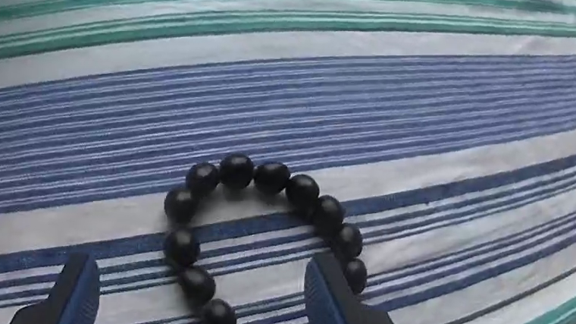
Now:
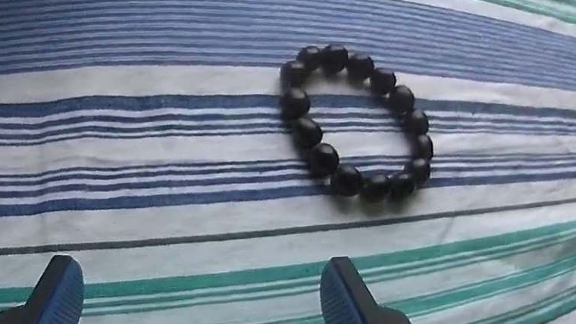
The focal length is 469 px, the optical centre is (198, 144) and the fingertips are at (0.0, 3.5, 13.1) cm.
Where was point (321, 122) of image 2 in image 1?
[219, 262]
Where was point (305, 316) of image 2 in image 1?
out of view
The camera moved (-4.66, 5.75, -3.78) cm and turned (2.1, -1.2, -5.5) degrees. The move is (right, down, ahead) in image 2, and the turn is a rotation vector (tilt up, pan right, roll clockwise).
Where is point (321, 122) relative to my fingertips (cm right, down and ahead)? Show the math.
In image 1: (219, 262)
Lens distortion: small
Corrected for the turn = (219, 262) rotated by (-2.1, 1.2, 5.5) degrees = (217, 283)
Disparity in y = 283 - 122 = 161 px
Pixels from centre = 283 - 144 = 139 px
Depth = (focal length · move down - pixels from centre · move ahead) / disparity = (469 · 5.75 - 139 · (-3.78)) / 161 = (2696.75 - (-525.42)) / 161 = 3222.17 / 161 = 20.0 cm
Right of the camera ≈ 5.4 cm
Down from the camera ≈ -1.0 cm
Offset = (right, down, depth) - fingertips = (5.4, -1.0, 20.0) - (0.0, 3.5, 13.1) = (5.4, -4.5, 6.9) cm
Is that point where the fingertips would close? no
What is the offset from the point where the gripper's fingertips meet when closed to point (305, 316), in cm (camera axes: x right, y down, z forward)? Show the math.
In image 1: out of view, so can't triangulate
Estimated depth ≈ 16.1 cm
Right of the camera ≈ 3.9 cm
Down from the camera ≈ 6.3 cm
Offset = (right, down, depth) - fingertips = (3.9, 6.3, 16.1) - (0.0, 3.5, 13.1) = (3.9, 2.8, 3.0) cm
Is that point where the fingertips would close? no
